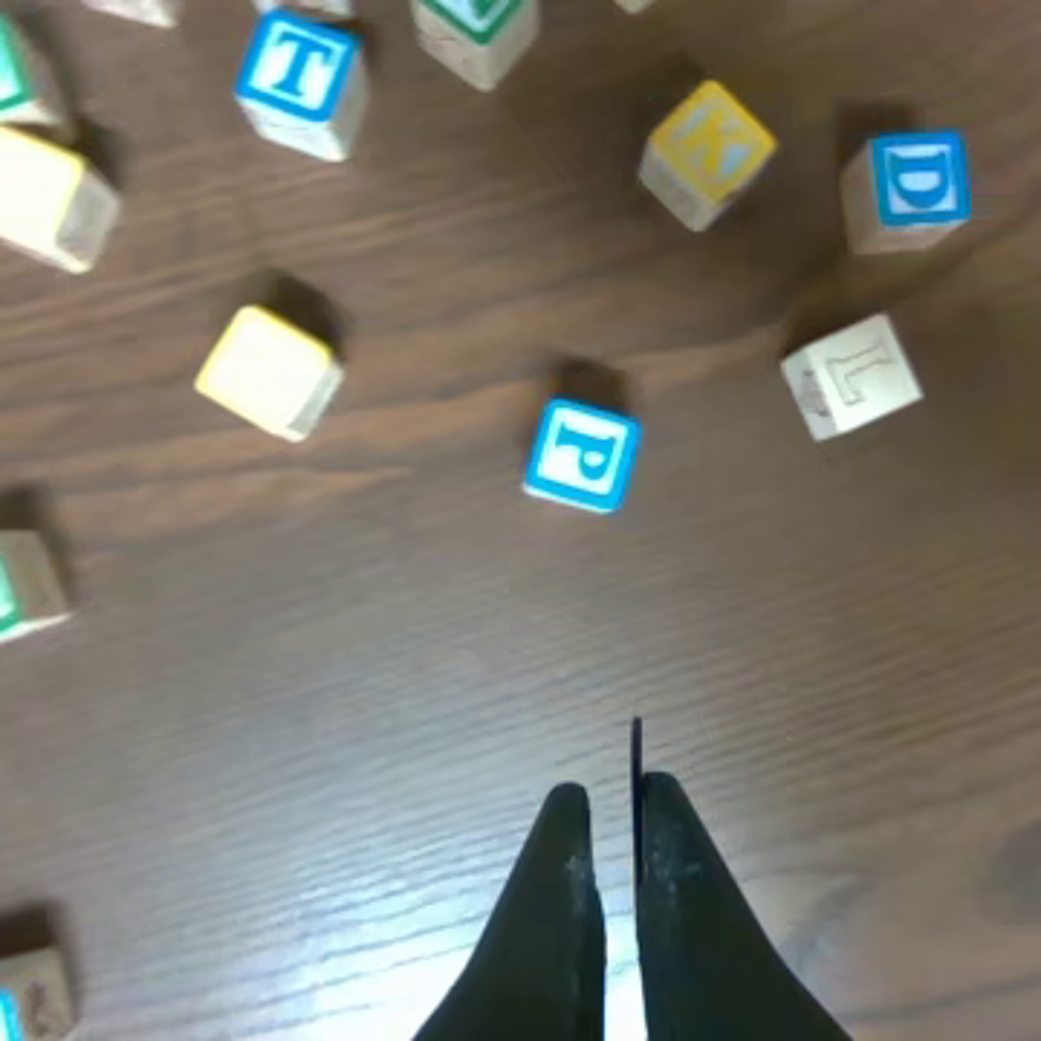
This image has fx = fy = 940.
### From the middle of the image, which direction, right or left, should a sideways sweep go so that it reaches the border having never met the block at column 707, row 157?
Left.

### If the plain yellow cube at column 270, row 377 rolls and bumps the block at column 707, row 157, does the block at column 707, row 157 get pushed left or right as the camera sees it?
Right.

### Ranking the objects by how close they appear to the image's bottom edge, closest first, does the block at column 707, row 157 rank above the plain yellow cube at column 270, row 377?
No.

